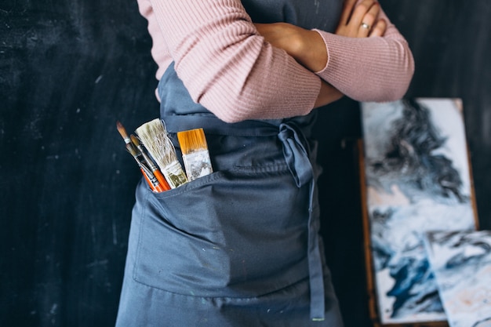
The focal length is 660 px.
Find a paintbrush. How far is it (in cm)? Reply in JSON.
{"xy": [161, 151], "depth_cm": 120.2}
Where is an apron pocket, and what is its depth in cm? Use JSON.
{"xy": [224, 234], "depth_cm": 121.7}
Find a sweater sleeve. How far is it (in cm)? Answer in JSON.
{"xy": [369, 65], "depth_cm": 125.8}
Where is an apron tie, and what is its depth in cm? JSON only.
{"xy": [303, 178], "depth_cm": 126.5}
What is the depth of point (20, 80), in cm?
137.1
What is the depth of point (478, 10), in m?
1.92
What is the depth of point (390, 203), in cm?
171.6
